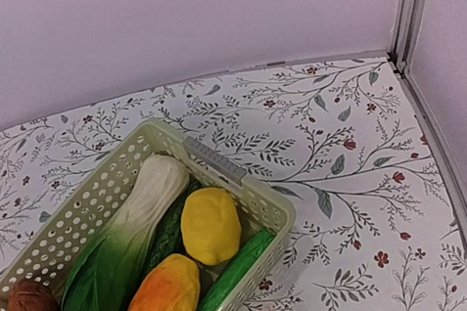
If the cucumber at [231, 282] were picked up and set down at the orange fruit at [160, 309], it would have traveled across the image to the left.
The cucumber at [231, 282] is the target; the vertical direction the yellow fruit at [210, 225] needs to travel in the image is down.
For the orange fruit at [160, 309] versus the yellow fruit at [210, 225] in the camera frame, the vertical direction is down.
